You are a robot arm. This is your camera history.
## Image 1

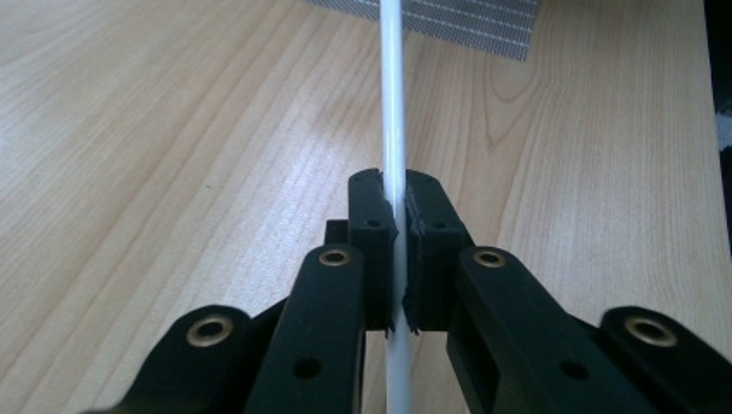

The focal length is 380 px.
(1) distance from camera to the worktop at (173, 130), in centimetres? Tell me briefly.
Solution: Depth: 16.4cm.
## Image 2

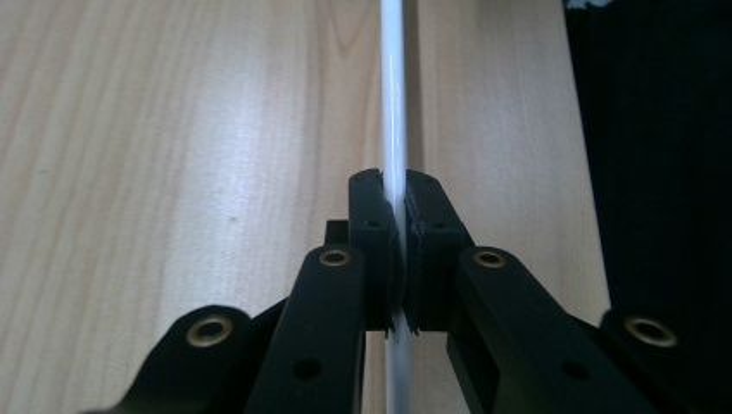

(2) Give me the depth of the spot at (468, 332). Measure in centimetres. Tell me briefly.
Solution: 7.7cm, roughly.
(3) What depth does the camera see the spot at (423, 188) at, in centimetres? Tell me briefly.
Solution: 10.0cm, roughly.
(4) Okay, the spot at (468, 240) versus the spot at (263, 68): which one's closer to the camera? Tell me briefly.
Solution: Should be the spot at (468, 240).
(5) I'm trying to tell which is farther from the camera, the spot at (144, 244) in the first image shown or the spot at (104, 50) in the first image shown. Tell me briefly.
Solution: I think the spot at (104, 50) in the first image shown.
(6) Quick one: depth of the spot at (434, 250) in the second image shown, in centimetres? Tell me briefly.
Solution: Its depth is about 8.2cm.
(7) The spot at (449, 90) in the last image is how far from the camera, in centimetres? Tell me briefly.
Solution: I'd say 15.4cm.
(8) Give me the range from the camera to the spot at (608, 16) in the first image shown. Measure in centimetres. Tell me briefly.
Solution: Depth: 20.9cm.
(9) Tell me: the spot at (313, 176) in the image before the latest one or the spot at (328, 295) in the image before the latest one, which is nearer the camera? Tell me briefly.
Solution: Looks like the spot at (328, 295) in the image before the latest one.
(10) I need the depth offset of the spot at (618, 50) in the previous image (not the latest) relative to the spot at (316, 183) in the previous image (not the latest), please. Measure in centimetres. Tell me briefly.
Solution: The spot at (618, 50) in the previous image (not the latest) is 4.3cm farther back.
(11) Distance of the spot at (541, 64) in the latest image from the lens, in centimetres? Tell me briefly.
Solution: Maybe 16.0cm.
